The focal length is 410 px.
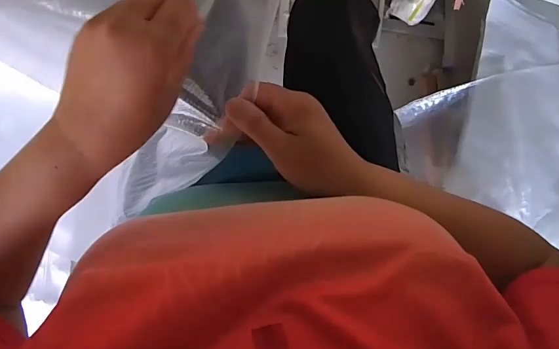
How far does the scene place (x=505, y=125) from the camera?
72.7cm

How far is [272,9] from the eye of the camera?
28.2 centimetres

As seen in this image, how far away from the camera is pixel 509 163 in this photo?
28.82 inches

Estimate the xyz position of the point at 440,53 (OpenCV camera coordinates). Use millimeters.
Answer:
(440, -309, 997)

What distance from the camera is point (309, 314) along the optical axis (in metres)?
0.194

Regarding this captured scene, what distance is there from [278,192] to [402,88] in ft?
2.638

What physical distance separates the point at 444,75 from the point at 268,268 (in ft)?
3.064

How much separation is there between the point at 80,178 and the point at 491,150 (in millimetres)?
765

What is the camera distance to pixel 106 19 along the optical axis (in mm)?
193

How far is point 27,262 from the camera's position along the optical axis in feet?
0.813

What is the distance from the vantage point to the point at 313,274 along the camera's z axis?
20.3 cm

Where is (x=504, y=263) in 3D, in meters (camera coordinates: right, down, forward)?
(0.172, 0.075, 0.272)

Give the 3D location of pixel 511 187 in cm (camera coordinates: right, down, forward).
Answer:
(47.3, 4.6, 73.0)

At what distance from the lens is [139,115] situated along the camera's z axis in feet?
0.698

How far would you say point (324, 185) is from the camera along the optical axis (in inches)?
11.57
